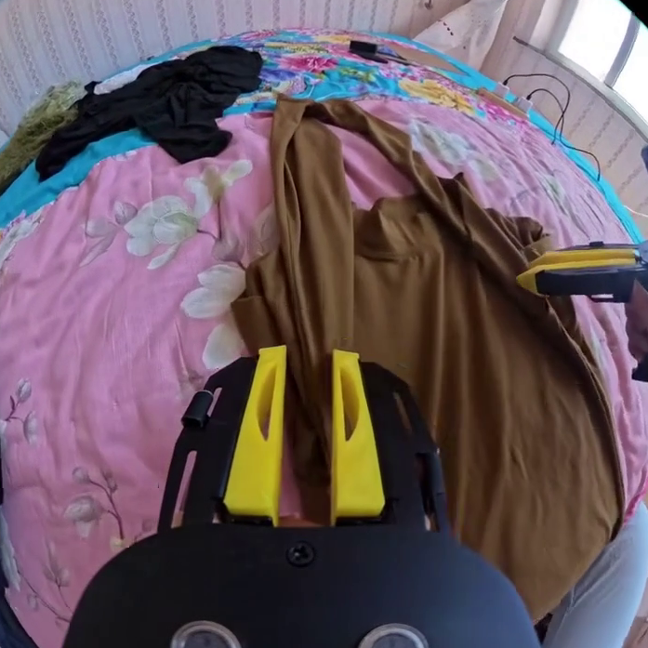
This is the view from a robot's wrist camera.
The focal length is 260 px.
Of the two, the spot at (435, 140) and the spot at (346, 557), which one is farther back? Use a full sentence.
Seen from the camera, of the spot at (435, 140) and the spot at (346, 557) the further one is the spot at (435, 140).

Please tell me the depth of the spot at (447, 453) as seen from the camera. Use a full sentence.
From where the picture was taken, the spot at (447, 453) is about 0.168 m away.

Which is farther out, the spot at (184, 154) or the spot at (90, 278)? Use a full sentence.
Checking the spot at (184, 154) against the spot at (90, 278), the farther from the camera turns out to be the spot at (184, 154).

